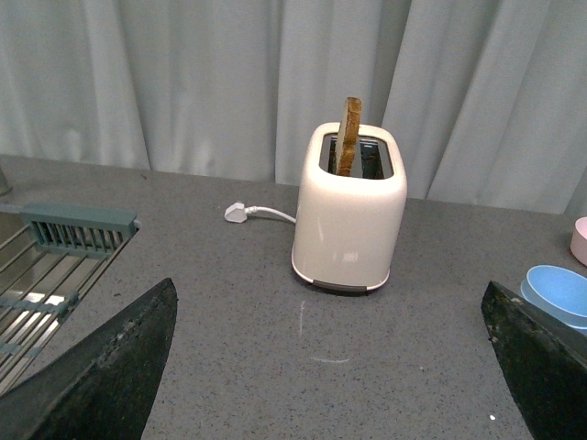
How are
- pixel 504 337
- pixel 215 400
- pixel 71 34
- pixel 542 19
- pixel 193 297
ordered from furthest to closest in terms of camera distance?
pixel 71 34 > pixel 542 19 > pixel 193 297 > pixel 215 400 > pixel 504 337

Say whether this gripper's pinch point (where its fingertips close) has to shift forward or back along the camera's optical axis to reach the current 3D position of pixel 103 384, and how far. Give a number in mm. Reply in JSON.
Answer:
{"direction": "back", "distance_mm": 35}

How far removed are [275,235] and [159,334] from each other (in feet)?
1.68

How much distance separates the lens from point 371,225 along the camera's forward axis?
0.43 metres

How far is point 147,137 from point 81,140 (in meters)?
0.15

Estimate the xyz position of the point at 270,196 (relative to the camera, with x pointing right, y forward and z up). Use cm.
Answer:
(-4.4, 71.0, 5.6)

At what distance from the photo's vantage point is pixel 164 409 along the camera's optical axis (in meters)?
0.35

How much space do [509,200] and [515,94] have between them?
0.698ft

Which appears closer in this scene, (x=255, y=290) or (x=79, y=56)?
(x=255, y=290)

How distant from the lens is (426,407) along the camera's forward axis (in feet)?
1.21

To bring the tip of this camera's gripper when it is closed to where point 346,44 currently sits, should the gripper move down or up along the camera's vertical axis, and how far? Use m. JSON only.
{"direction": "up", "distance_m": 0.308}

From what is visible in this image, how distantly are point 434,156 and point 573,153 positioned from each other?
23.8 centimetres

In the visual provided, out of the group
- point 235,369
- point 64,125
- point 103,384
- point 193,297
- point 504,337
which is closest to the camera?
point 103,384

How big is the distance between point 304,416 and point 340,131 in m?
0.32

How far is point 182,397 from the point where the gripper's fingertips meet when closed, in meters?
0.32

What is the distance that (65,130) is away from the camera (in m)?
0.76

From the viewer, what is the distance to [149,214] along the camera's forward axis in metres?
0.64

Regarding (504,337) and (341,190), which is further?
(341,190)

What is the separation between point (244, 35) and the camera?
1.979 ft

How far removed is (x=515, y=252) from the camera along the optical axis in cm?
60.4

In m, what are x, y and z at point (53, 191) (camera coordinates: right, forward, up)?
(-0.456, 0.691, 0.065)

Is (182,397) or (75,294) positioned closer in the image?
(182,397)

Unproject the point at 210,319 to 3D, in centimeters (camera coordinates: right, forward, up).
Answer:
(-10.1, 44.5, -11.5)

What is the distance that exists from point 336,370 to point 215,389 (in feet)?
0.42

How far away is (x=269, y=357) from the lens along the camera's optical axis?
40.6 centimetres

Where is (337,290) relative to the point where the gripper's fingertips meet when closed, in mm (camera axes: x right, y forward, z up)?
(50, 399, -70)

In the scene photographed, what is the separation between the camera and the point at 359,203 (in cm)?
41.2
